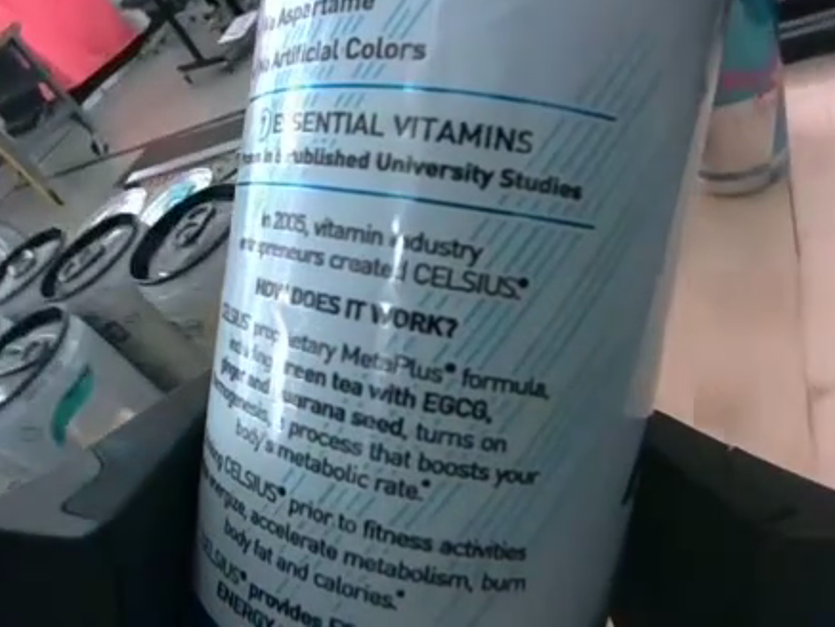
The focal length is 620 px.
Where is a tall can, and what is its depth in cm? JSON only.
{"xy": [486, 71], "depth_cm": 5.9}
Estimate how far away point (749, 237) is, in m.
0.35
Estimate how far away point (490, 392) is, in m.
0.06
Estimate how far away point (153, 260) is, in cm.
24.4
